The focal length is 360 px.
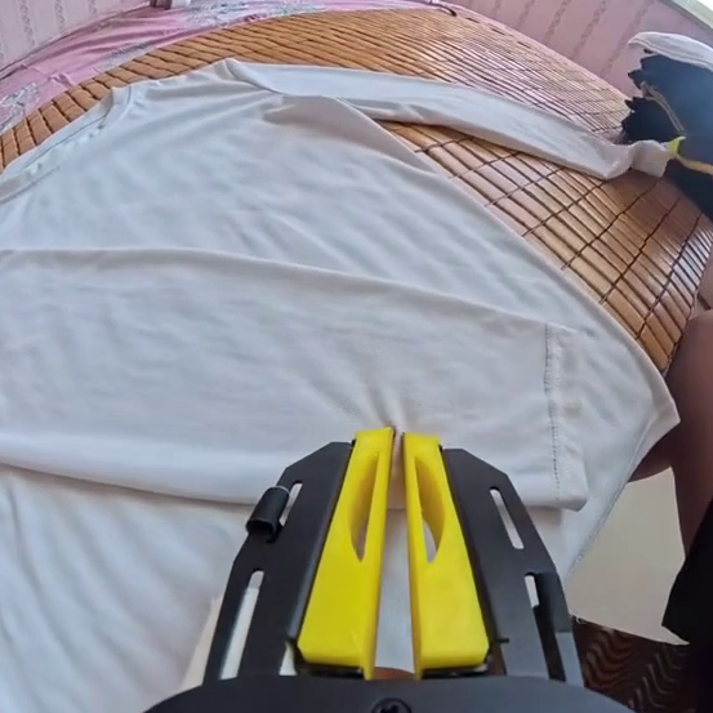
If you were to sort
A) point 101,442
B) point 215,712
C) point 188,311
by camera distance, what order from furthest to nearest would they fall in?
point 188,311 → point 101,442 → point 215,712

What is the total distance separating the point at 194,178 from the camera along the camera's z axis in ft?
0.915

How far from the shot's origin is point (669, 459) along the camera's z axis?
287 mm

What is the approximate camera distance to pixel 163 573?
146 millimetres

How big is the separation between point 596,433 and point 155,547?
0.272 meters

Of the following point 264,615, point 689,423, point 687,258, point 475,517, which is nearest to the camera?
point 264,615

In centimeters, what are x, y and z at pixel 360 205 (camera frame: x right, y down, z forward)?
(0.1, -11.3, 26.5)

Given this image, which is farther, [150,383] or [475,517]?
[150,383]

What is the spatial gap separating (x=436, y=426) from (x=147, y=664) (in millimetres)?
201

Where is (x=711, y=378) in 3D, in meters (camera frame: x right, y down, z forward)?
(0.334, 0.001, 0.242)

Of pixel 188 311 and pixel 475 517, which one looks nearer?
pixel 475 517

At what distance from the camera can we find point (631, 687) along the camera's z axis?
0.189m

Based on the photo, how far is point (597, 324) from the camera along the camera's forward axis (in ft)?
0.813

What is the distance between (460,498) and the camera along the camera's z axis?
0.086 metres

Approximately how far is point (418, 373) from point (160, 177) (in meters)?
0.278

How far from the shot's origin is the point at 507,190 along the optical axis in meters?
0.311

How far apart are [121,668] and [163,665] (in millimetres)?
26

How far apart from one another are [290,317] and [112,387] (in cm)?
11.3

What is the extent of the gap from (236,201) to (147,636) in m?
0.283

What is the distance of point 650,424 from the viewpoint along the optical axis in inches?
8.54

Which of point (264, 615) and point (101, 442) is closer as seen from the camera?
point (264, 615)

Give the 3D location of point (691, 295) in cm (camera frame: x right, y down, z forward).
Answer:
(36.7, -9.0, 30.0)

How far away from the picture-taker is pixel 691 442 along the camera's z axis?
0.249 metres
